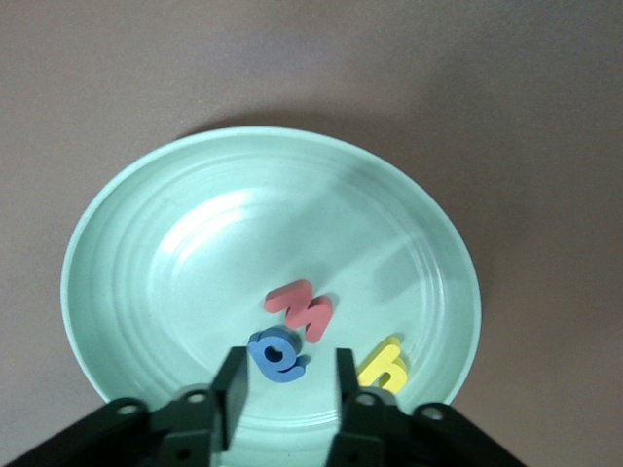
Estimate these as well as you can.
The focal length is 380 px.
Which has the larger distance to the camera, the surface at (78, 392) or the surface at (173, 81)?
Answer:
the surface at (78, 392)
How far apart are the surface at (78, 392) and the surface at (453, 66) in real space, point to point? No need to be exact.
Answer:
about 28 cm
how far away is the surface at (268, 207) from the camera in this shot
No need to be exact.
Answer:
about 18 cm
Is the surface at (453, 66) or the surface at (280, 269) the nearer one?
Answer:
the surface at (453, 66)
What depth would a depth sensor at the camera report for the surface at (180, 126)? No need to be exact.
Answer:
about 17 cm
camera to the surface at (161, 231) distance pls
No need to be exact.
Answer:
about 18 cm
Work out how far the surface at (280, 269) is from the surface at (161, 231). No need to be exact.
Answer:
about 6 cm
